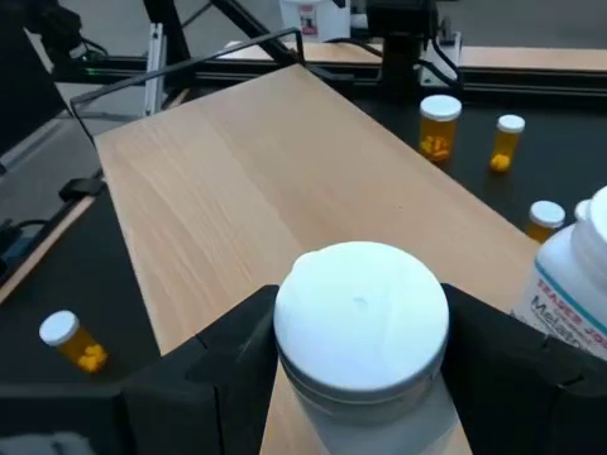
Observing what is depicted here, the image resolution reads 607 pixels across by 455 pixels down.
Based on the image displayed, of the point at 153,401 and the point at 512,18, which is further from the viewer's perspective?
the point at 512,18

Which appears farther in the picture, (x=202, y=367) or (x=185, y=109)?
(x=185, y=109)

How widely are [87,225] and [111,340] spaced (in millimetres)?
174

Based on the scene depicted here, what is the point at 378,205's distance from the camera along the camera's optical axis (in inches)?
9.79

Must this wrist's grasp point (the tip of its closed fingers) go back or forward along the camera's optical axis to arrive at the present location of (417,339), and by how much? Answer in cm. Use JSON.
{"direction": "back", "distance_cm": 2.6}

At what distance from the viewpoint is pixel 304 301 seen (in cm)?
9.3

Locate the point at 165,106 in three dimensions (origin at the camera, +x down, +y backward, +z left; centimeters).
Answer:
(-19.2, -65.8, 22.0)

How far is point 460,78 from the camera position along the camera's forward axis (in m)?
0.58

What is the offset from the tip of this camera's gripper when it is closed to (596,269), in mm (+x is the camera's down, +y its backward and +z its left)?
(-7, -10, -74)

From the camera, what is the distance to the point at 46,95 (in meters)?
2.24

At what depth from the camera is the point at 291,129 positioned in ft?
1.04

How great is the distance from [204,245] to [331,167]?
0.328 ft

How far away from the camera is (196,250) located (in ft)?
0.79

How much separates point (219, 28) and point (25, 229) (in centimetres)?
291.1

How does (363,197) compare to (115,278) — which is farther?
(115,278)

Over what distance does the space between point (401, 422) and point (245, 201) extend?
7.63 inches

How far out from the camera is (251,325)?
0.260 ft

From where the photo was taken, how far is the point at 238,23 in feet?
1.96

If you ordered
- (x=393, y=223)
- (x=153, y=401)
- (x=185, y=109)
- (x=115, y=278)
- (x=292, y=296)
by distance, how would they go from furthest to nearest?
(x=115, y=278) > (x=185, y=109) > (x=393, y=223) > (x=292, y=296) > (x=153, y=401)

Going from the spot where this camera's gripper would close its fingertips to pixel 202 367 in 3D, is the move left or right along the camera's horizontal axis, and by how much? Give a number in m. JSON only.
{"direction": "left", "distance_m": 0.029}

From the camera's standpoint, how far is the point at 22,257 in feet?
1.51

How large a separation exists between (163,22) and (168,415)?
2.291 ft

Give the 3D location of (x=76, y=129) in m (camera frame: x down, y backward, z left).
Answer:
(-0.551, -2.330, 1.277)

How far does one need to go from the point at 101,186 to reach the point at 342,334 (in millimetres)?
529

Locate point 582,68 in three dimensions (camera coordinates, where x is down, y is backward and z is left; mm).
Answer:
(-241, -608, -423)

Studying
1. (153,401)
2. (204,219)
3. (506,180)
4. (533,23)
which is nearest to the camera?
(153,401)

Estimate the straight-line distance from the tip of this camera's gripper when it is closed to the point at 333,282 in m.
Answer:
0.02
